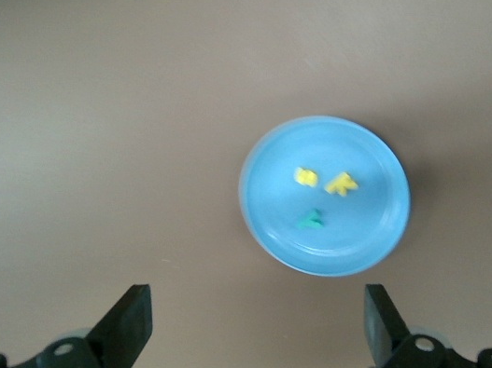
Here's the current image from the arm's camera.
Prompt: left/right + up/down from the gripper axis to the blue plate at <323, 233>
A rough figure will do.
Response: 6cm to the right, 6cm down.

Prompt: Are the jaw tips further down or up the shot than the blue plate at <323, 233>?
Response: Down.

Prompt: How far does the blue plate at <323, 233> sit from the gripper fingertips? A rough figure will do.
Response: 30cm.

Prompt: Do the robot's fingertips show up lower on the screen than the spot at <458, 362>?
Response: No.

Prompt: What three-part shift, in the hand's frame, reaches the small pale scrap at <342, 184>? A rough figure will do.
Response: 8cm to the right, 1cm up, 27cm forward.

